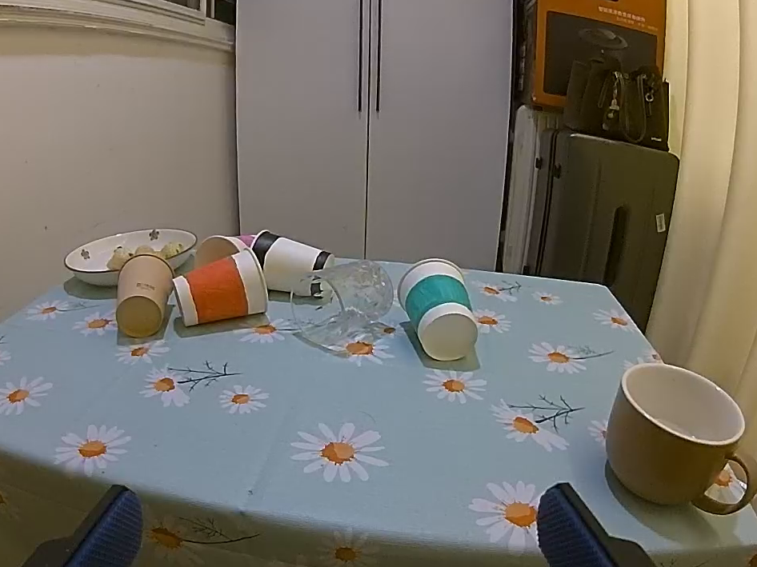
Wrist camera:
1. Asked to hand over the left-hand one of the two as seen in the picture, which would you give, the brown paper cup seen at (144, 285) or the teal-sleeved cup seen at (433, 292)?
the brown paper cup
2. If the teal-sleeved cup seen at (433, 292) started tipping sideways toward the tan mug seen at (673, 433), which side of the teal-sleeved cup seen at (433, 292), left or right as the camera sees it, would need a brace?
right
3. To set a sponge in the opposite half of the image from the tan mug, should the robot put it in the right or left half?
left
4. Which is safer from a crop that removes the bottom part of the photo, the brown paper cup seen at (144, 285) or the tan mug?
the brown paper cup
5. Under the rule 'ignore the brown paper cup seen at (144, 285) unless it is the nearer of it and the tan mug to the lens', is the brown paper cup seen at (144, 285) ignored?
yes
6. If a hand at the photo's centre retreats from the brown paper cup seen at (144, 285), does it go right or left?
right
